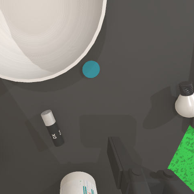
What's the spacing between the jaw tips and the bulb? Measure in mm. Just the number.

178

Of the battery and the bowl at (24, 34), which do my fingertips lie closer to?

battery

What's the depth to the coin? Measure in mm. Just the number.

211

The coin: lateral and vertical shift needed to align the TCP? Measure in mm.

right 39; up 33

